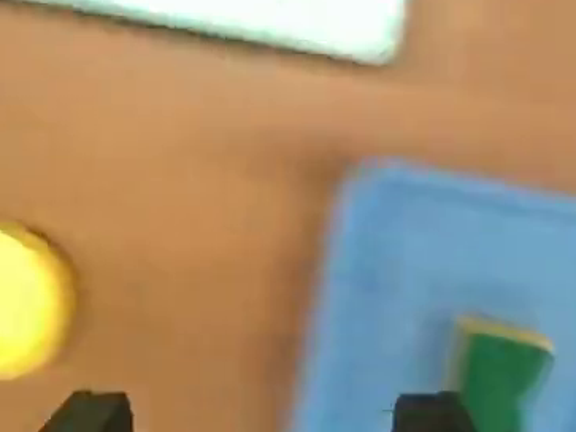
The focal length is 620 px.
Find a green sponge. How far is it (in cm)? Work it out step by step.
Position in the image: (500, 361)
Opposite edges: (451, 378), (528, 403)
Apparent size = √((528 − 451)² + (403 − 378)²) = 81 px
Physical size ≈ 6.0 cm
Distance = focal length × physical size / apparent size = 620 × 6.0 / 81 = 45.9 cm
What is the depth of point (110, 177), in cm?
46.5
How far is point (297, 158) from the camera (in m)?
0.456
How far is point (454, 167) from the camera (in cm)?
45.3
